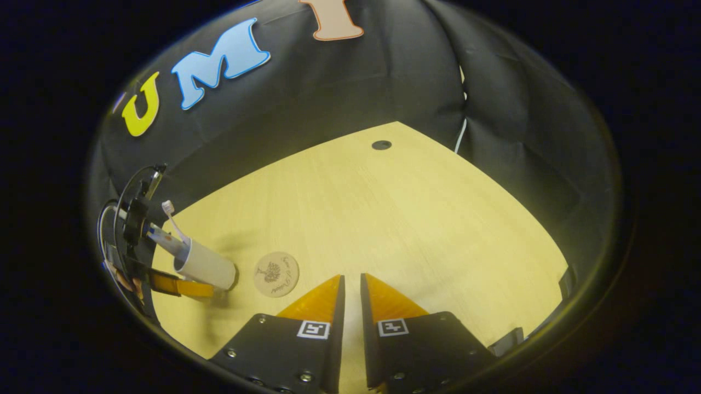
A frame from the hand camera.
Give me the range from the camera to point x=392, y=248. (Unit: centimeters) 24.6 centimeters
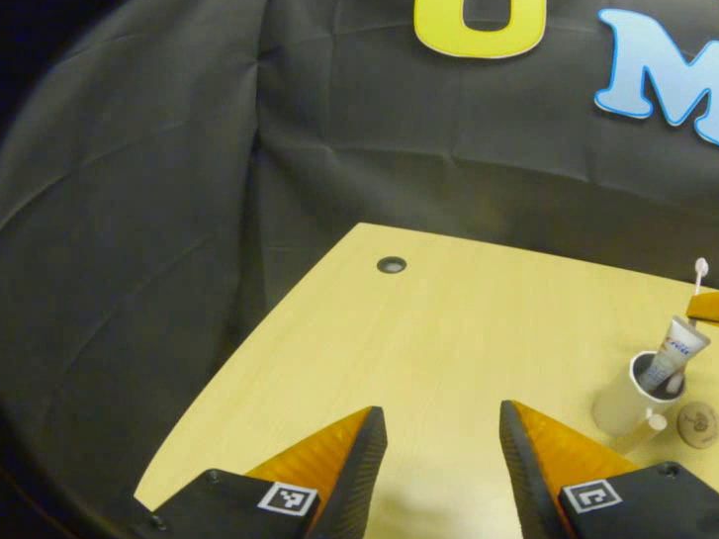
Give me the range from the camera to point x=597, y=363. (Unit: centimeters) 36.2 centimeters
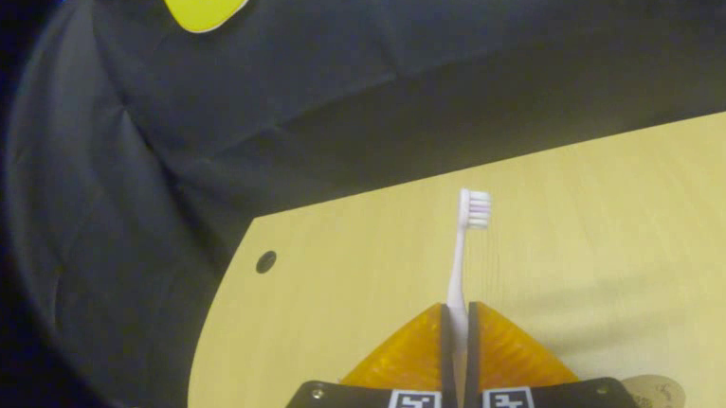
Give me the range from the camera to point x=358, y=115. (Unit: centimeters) 45.7 centimeters
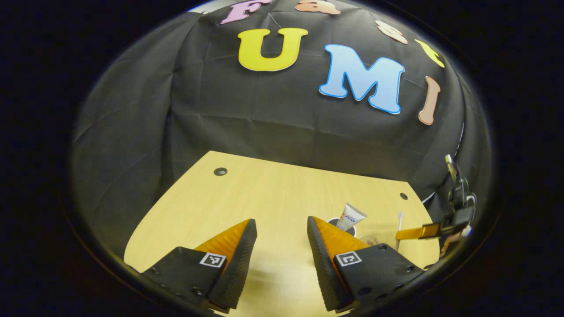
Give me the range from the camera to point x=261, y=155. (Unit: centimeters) 68.4 centimeters
